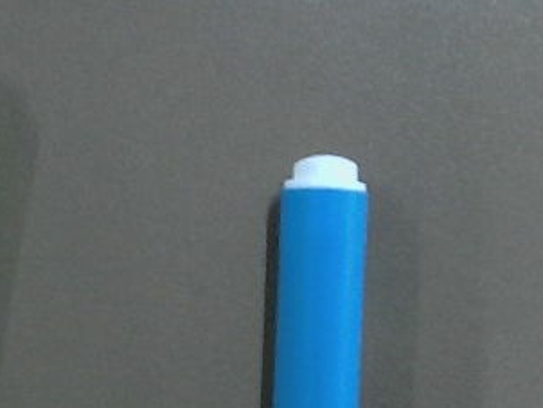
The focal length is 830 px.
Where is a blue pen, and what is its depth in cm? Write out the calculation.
Pixel: (324, 196)
Edges: (274, 398), (357, 402)
Size in the image = √((357 − 274)² + (402 − 398)²) = 83 px
Real size ≈ 1.5 cm
Depth = focal length × real size ÷ size in the image = 830 × 1.5 ÷ 83 = 15.0 cm
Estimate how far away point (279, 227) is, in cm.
16.0
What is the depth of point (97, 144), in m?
0.16
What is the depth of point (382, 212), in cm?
16.1
